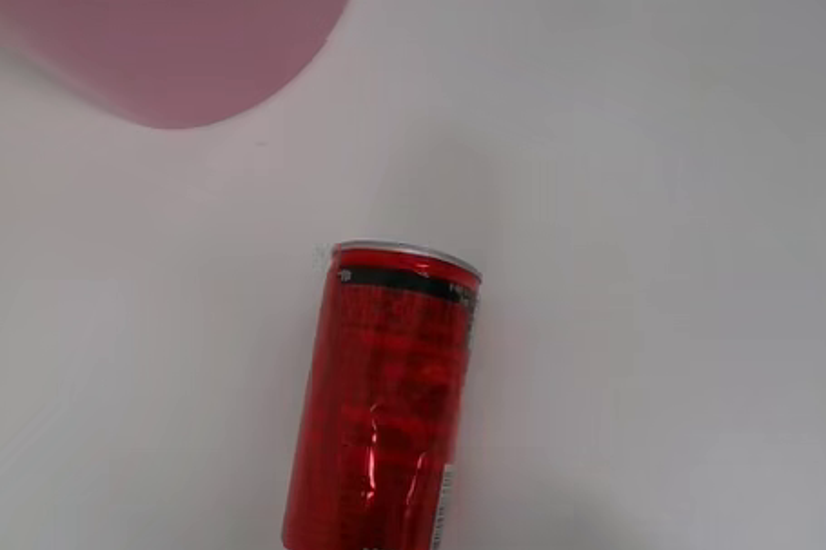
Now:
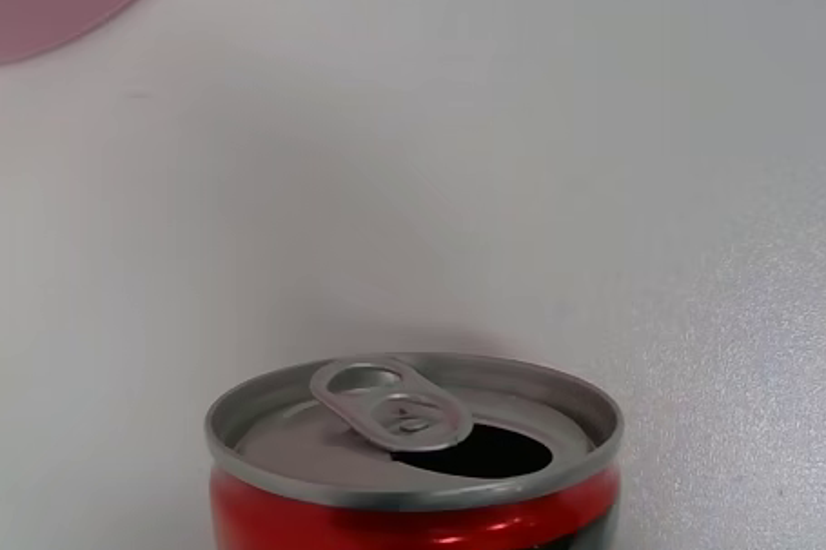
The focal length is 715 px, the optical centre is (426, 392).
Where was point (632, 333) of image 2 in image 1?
[506, 259]
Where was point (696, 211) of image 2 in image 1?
[538, 199]
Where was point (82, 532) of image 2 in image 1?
[200, 375]
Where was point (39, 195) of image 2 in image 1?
[198, 188]
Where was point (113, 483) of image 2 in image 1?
[222, 345]
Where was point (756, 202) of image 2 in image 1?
[566, 195]
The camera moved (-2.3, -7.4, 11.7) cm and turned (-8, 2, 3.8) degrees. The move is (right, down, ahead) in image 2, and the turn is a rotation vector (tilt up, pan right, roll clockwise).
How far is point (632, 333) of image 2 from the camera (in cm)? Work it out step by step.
Match in image 1: (506, 259)
Lens distortion: small
Corrected for the turn = (506, 259) rotated by (8, -2, -3.8) degrees = (471, 148)
Disparity in y = 148 − 333 = -185 px
Pixels from centre = 148 − 392 = -244 px
Depth = (focal length × move down − pixels from centre × move ahead) ÷ disparity = (715 × (-7.4) − (-244) × 11.7) ÷ (-185) = (-5291 − (-2854.8)) ÷ (-185) = -2436.2 ÷ (-185) = 13.2 cm
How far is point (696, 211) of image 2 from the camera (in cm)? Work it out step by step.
Match in image 1: (538, 199)
Lens distortion: small
Corrected for the turn = (538, 199) rotated by (8, -2, -3.8) degrees = (500, 82)
Disparity in x = 500 − 696 = -196 px
Pixels from centre = 500 − 426 = 74 px
Depth = (focal length × move right − pixels from centre × move ahead) ÷ disparity = (715 × (-2.3) − 74 × 11.7) ÷ (-196) = (-1644.5 − 865.8) ÷ (-196) = -2510.3 ÷ (-196) = 12.8 cm
